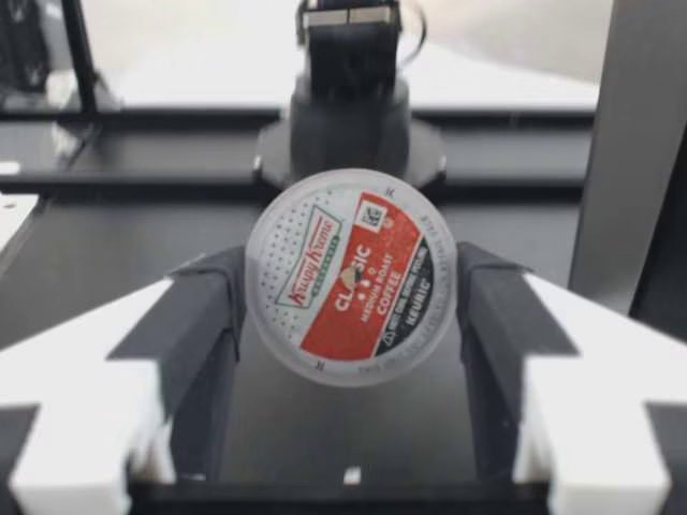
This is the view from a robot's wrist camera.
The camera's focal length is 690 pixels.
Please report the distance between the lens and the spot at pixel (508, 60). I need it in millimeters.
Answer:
Approx. 989 millimeters
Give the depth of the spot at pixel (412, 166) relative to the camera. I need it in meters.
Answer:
Approx. 0.699 meters
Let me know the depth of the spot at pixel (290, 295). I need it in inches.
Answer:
Approx. 5.0 inches
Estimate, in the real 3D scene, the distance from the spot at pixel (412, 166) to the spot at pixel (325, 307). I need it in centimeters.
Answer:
Approx. 58.9 centimeters
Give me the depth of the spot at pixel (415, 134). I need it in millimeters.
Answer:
Approx. 755 millimeters
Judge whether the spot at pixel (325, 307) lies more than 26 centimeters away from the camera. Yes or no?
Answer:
No
